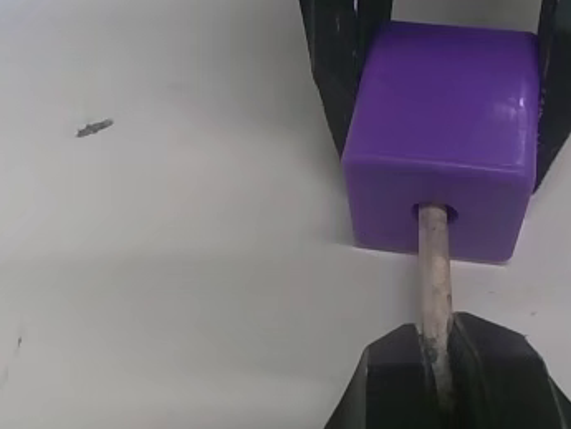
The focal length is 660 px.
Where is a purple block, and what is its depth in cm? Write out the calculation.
Location: (442, 133)
Edges: (350, 134), (534, 149)
Size in pixels = √((534 − 350)² + (149 − 134)²) = 185 px
Physical size ≈ 2.8 cm
Depth = focal length × physical size ÷ size in pixels = 660 × 2.8 ÷ 185 = 10.0 cm
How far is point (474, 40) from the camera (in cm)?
10.6
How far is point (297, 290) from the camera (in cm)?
11.7
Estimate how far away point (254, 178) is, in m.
0.127
